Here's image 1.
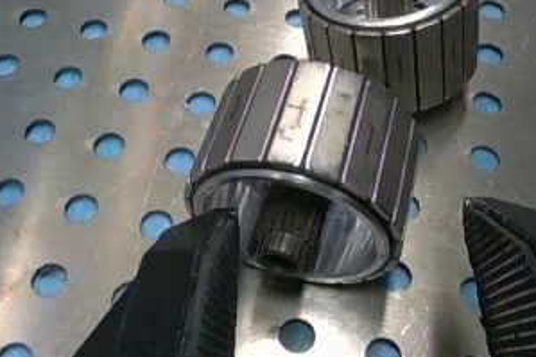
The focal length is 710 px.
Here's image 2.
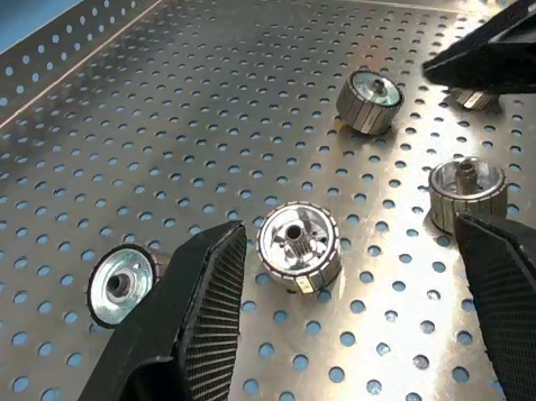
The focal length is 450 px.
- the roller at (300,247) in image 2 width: 1.5 inches
